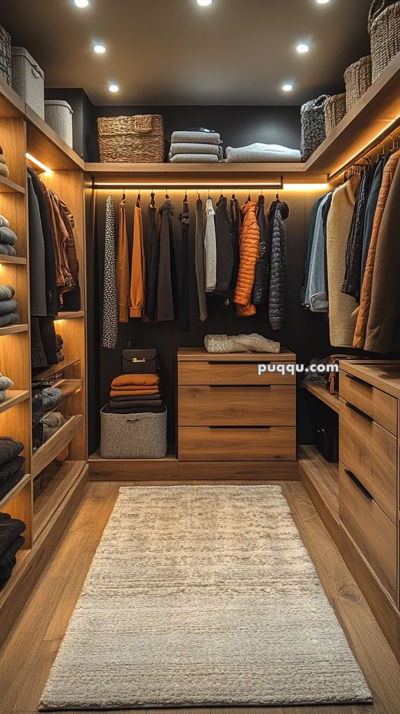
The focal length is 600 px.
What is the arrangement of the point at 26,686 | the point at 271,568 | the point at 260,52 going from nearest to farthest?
1. the point at 26,686
2. the point at 271,568
3. the point at 260,52

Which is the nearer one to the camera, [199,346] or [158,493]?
[158,493]

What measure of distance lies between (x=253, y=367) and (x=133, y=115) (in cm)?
203

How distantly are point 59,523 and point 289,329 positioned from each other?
2.31 metres

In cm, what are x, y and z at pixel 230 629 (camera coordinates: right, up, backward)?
(11, -99, -218)

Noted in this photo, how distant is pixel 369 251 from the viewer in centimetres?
249

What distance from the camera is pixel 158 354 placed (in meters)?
4.59

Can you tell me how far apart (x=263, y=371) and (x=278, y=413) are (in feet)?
1.01

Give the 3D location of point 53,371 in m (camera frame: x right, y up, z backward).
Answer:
(-0.82, -0.08, -3.39)

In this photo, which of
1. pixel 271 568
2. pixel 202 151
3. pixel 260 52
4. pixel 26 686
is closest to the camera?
pixel 26 686

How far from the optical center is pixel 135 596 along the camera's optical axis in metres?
2.43

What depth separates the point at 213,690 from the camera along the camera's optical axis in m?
1.83

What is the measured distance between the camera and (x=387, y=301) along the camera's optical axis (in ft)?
7.41

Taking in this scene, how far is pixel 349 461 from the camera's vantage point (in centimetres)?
276

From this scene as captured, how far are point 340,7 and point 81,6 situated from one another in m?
1.22

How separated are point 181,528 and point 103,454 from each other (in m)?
1.18

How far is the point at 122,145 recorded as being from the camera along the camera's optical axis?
409 cm

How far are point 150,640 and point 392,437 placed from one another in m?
1.11

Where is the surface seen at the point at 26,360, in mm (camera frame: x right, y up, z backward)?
(-752, -14, -2623)

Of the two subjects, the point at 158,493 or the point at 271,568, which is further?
the point at 158,493

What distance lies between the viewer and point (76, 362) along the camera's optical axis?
3.94 metres

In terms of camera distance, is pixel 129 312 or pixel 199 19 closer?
pixel 199 19

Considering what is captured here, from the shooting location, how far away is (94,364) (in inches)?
176
